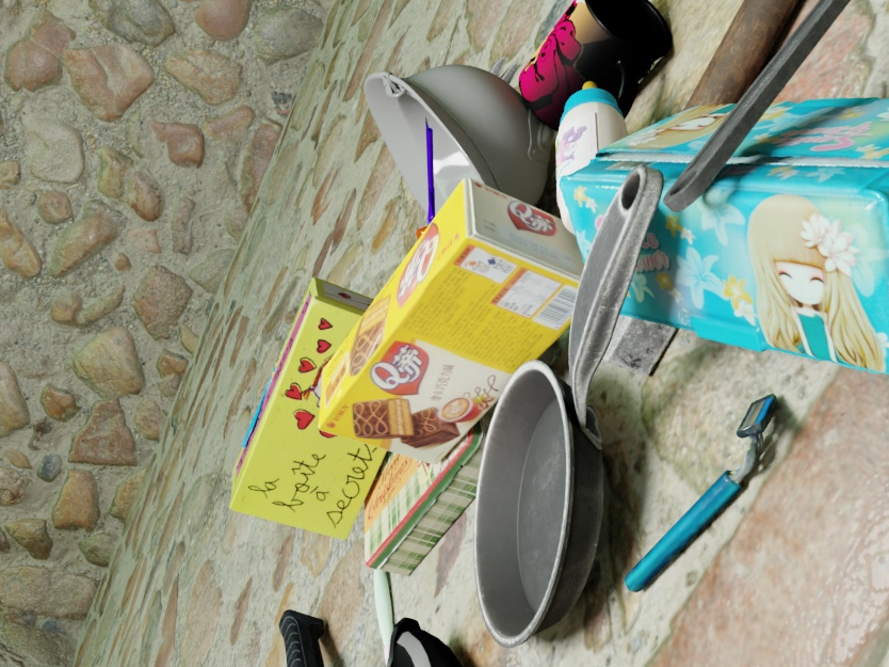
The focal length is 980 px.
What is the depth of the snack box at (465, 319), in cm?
72.0
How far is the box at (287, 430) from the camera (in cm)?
91.3
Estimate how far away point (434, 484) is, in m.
0.845
